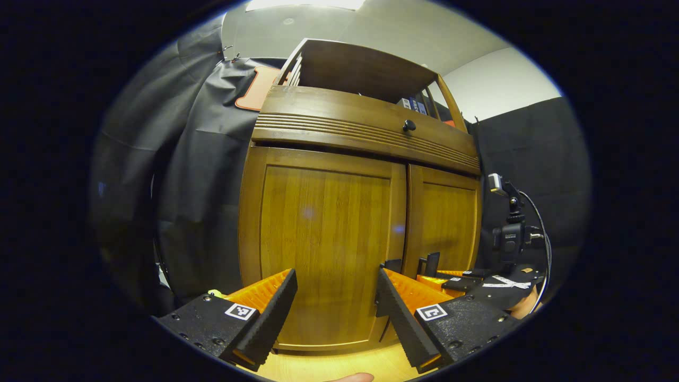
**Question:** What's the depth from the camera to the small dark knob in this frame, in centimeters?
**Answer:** 28.0

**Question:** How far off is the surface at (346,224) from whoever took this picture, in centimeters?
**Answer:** 25.4

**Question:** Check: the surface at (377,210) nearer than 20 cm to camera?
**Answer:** no

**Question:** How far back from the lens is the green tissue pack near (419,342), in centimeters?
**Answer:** not in frame

